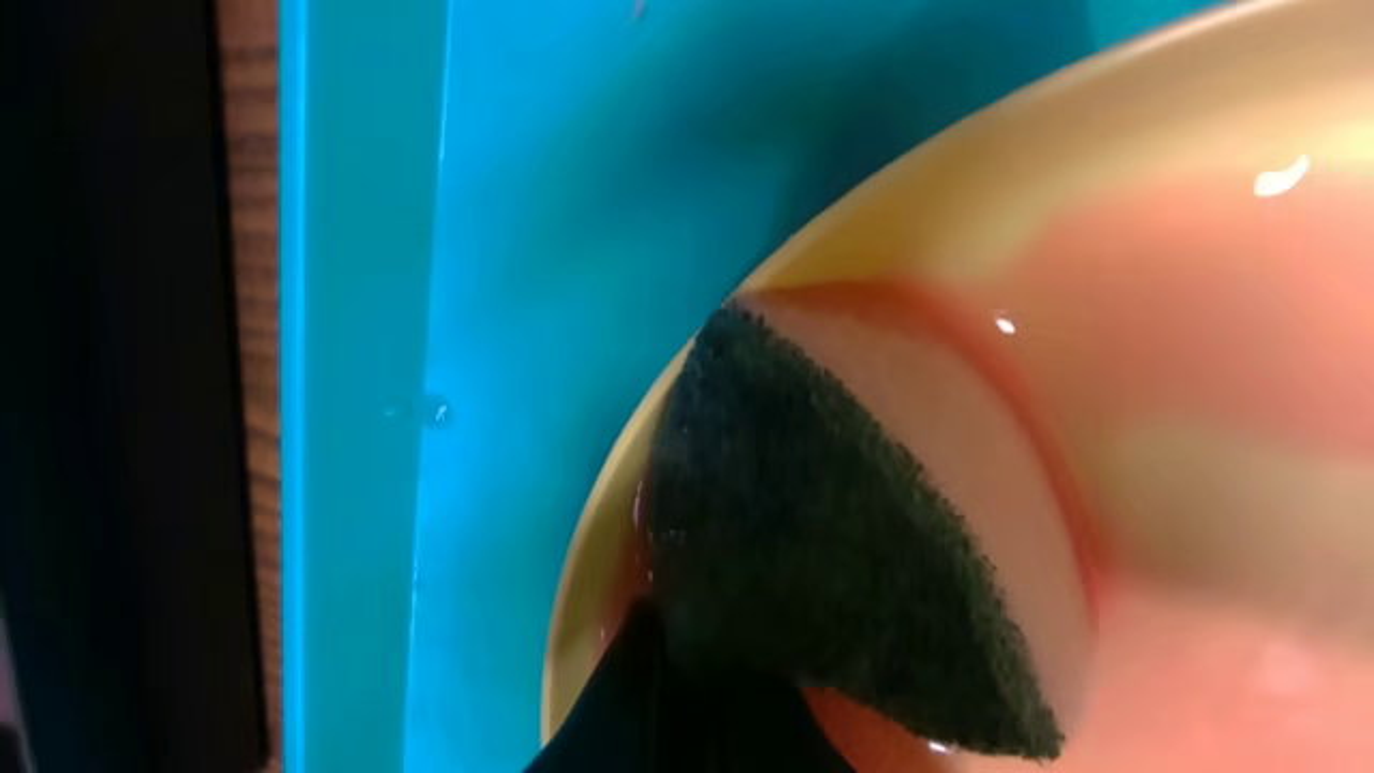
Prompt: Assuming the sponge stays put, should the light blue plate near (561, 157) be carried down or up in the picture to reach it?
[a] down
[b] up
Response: [a] down

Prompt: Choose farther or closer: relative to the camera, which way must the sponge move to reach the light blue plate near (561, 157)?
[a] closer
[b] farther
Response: [b] farther

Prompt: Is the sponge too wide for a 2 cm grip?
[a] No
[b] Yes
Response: [b] Yes

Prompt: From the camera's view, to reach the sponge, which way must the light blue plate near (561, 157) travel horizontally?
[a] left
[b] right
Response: [b] right

